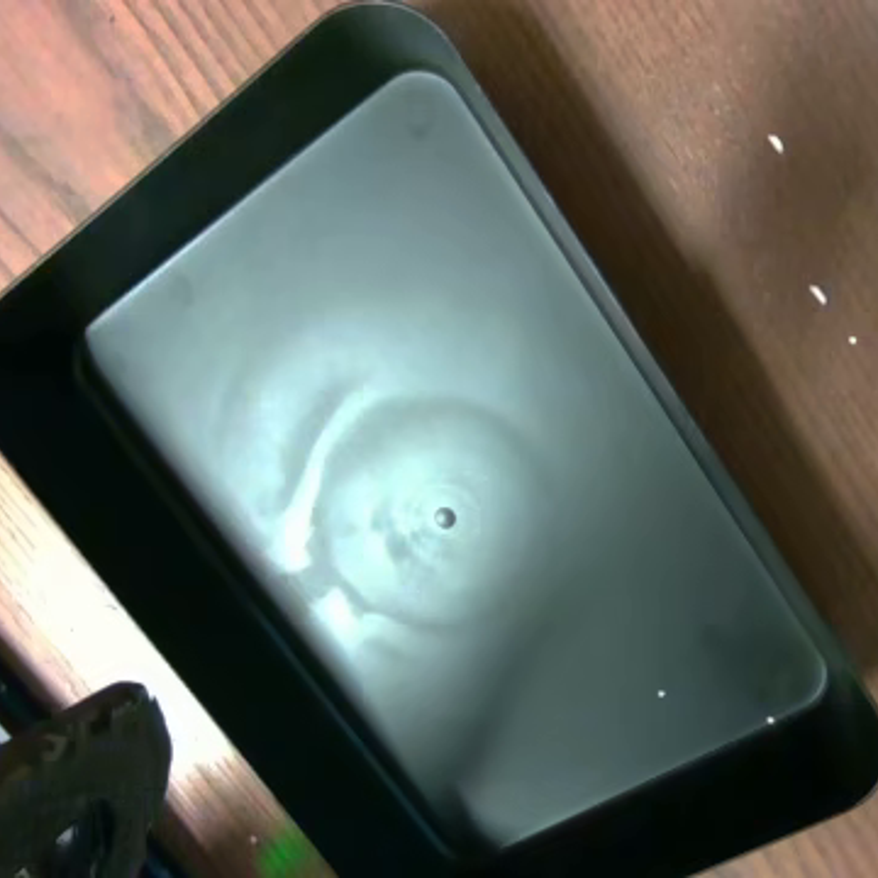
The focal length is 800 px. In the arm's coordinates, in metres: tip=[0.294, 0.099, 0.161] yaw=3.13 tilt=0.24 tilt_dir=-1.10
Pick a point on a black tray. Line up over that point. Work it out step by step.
Black tray: at (620, 720)
Going straight down, the gripper lands at: (582, 420)
Gap right in the picture: about 0.017 m
Gap up in the picture: about -0.111 m
Picture right, in the arm's axes = (cos(yaw), sin(yaw)) = (cos(3.13), sin(3.13)) = (-1.000, 0.012)
Picture up, in the arm's axes = (-sin(yaw), cos(yaw)) = (-0.012, -1.000)
Move = gap right * picture right + gap up * picture up = 0.017 * (-1.000, 0.012) + (-0.111) * (-0.012, -1.000) = (-0.016, 0.111) m
New position = tip + move = (0.294, 0.099) + (-0.016, 0.111) = (0.278, 0.210) m
Length of the move = sqrt((-0.016)^2 + 0.111^2) = 0.112 m
Lined up before the move (within 0.02 m)? 0.112 >= 0.02, so no
